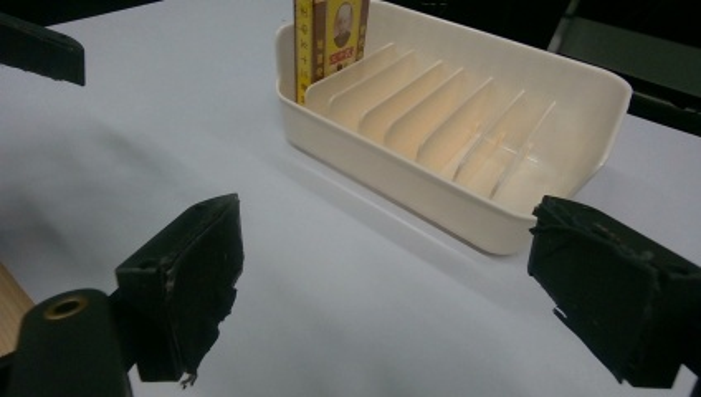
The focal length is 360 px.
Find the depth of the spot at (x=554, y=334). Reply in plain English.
The z-distance from the camera to the spot at (x=554, y=334) is 0.212 m.

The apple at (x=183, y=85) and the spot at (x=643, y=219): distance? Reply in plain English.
I don't see any apple in this image.

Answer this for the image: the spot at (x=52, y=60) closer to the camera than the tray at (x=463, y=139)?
Yes

